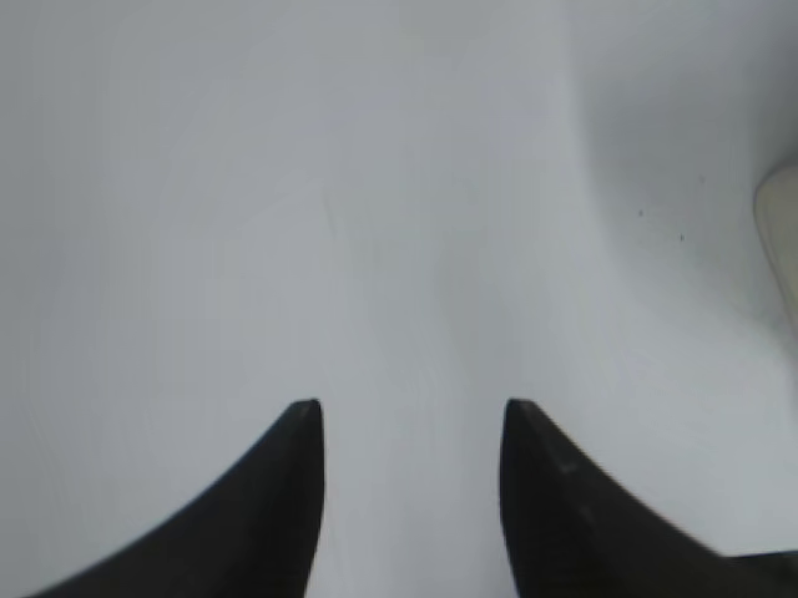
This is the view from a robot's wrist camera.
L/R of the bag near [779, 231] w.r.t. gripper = right
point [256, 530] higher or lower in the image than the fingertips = lower
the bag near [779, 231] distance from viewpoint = 0.331m
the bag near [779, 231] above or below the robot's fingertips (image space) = above
